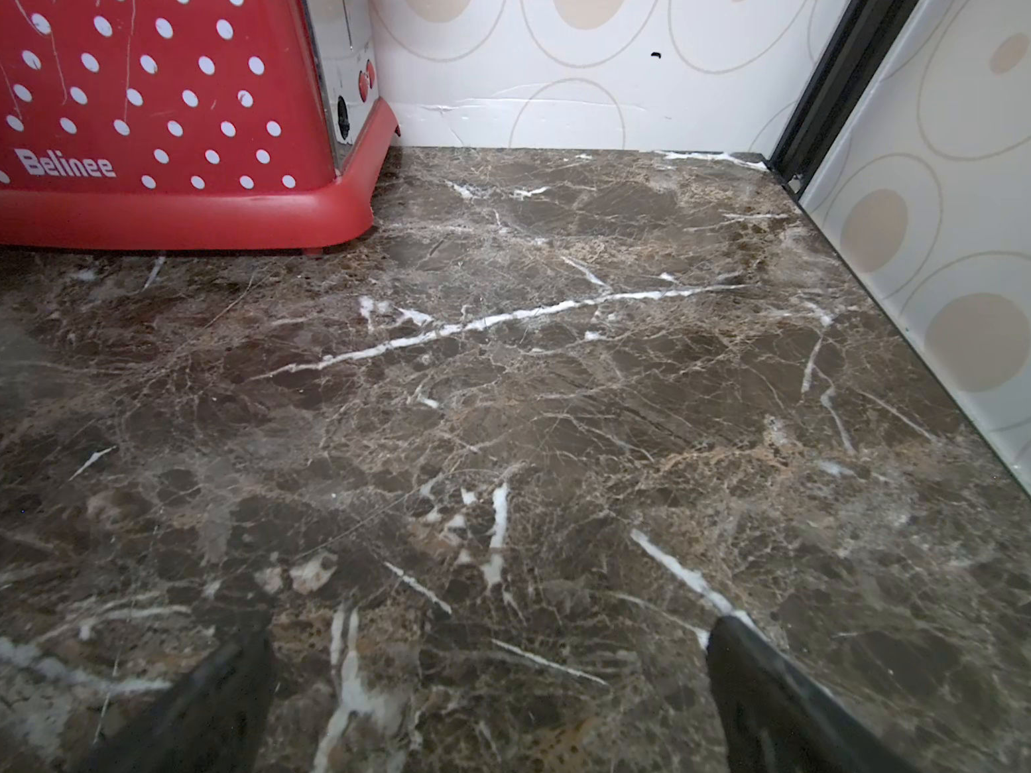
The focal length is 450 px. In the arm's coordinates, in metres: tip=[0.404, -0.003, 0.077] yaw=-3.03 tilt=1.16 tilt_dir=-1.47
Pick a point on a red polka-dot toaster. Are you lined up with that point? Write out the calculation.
Red polka-dot toaster: at (97, 113)
Where the gripper would land, going straight down: (484, 694)
Gap right in the picture ≈ -0.185 m
Gap up in the picture ≈ 0.199 m
Picture right, in the arm's axes = (cos(yaw), sin(yaw)) = (cos(-3.03), sin(-3.03)) = (-0.994, -0.111)
Picture up, in the arm's axes = (-sin(yaw), cos(yaw)) = (0.111, -0.994)
Move = gap right × picture right + gap up × picture up = -0.185 × (-0.994, -0.111) + 0.199 × (0.111, -0.994) = (0.206, -0.177) m
Goal = tip + move = (0.404, -0.003) + (0.206, -0.177) = (0.610, -0.180) m
Distance to move = √(0.206² + (-0.177)²) = 0.272 m
Lined up (within 0.02 m)? 0.272 ≥ 0.02, so no
